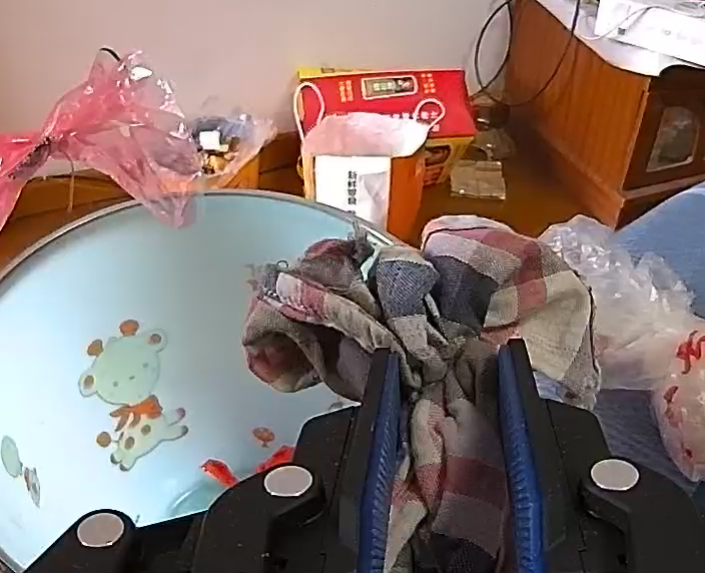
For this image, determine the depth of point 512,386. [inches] Approximately 3.9 in.
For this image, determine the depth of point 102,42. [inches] Approximately 44.2 in.
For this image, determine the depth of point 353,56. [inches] Approximately 51.4 in.
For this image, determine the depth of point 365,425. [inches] Approximately 3.7 in.
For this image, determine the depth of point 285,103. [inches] Approximately 52.5 in.
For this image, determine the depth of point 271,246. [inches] Approximately 12.6 in.
